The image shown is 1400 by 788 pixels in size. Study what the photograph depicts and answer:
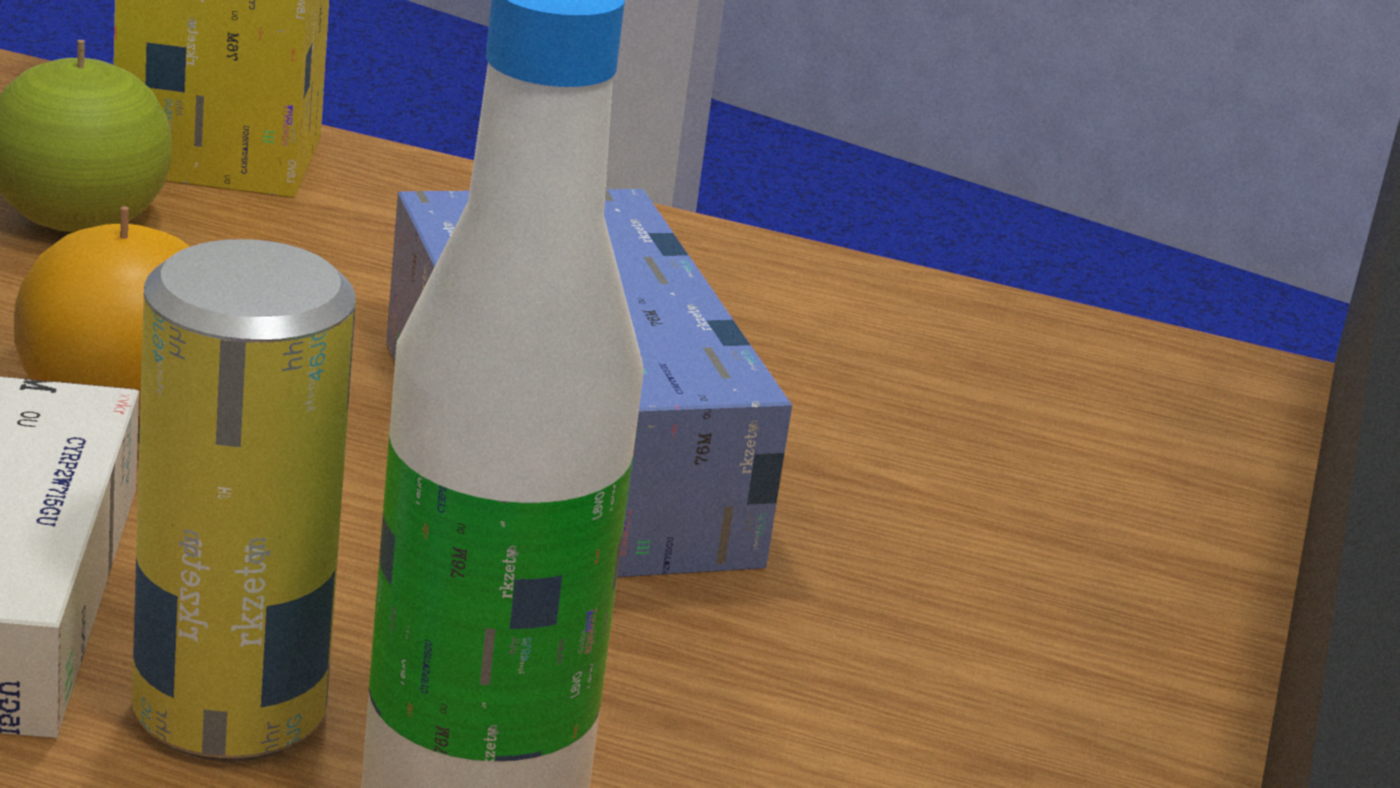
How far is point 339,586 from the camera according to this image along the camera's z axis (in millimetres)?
783

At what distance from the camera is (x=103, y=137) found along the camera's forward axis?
0.940 meters

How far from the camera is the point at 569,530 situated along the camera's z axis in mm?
621

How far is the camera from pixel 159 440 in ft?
2.157

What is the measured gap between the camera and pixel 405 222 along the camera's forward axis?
88.9cm

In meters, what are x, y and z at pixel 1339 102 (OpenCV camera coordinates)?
(0.811, -0.369, 3.294)

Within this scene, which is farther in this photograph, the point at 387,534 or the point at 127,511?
the point at 127,511

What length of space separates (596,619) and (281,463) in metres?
0.089

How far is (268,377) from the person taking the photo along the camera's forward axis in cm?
64.2

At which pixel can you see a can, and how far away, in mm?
[239, 495], 657 mm

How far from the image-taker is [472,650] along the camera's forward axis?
632 mm

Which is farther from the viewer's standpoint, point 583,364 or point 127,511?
point 127,511

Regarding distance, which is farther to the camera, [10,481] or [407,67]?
[407,67]

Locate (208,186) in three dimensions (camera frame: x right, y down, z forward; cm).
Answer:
(-19.4, -8.2, 102.7)

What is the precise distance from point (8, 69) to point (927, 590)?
0.506 metres

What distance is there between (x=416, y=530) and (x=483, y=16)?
3.333 m

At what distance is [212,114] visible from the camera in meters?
1.012

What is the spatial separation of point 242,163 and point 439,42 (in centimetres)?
282.8
